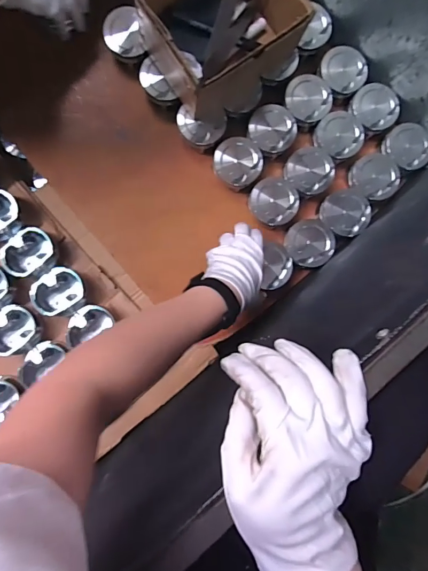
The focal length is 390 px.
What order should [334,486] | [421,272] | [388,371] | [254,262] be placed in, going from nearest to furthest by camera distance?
[334,486], [388,371], [421,272], [254,262]

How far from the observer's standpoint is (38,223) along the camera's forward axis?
612 mm

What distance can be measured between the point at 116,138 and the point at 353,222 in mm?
404

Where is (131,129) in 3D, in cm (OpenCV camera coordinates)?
(-13.4, -25.4, 62.0)

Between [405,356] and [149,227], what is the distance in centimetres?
45.4

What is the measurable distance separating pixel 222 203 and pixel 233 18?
272 mm

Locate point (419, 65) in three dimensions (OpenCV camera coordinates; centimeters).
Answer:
(29.2, -31.4, 56.2)

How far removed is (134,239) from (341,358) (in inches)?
17.23

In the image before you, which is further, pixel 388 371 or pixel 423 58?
pixel 423 58

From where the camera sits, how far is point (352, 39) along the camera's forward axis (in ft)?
2.02

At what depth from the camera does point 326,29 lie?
2.017ft

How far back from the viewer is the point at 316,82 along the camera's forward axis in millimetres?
606

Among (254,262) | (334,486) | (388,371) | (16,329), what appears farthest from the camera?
(16,329)

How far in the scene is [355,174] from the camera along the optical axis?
0.63 metres

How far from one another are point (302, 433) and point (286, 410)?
0.054ft

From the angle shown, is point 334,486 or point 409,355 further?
point 409,355

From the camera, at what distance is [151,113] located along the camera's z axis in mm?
620

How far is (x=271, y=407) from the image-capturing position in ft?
0.86

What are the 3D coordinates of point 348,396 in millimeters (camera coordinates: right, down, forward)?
(94, 78, 278)

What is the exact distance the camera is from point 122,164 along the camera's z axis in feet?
2.05

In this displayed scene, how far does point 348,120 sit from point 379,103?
0.06m

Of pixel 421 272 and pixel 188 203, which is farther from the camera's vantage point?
pixel 188 203

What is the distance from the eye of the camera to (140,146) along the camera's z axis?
2.049 feet
